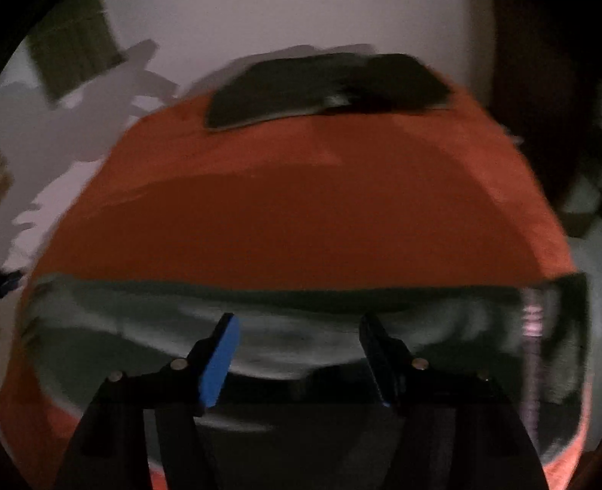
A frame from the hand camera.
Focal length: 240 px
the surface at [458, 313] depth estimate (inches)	7.0
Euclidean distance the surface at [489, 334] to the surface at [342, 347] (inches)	5.8
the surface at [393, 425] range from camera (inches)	5.4
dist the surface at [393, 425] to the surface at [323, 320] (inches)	4.5
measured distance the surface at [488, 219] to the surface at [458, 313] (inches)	5.3
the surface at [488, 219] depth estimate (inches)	8.7
